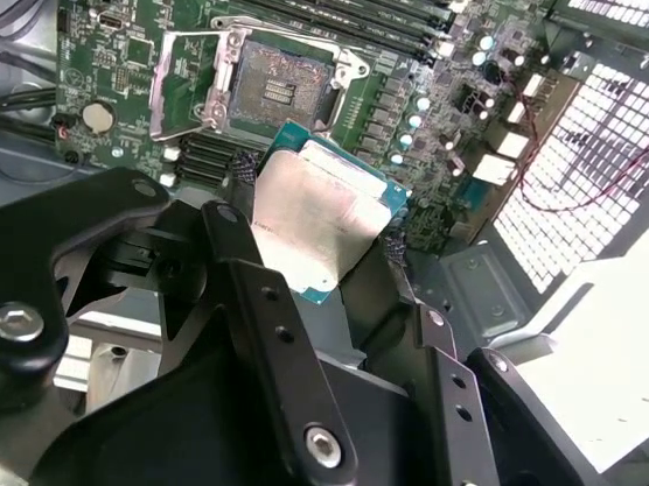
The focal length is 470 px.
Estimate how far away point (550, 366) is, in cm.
23.9
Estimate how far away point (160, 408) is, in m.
0.07
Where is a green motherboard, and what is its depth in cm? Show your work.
Position in the image: (186, 68)
Edge pixels: (58, 113), (496, 113)
Size in pixels = 496 − 58 = 438 px
True size ≈ 29.5 cm
Distance from the camera = focal length × true size ÷ size in pixels = 470 × 29.5 ÷ 438 = 31.7 cm
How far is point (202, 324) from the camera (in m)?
0.09
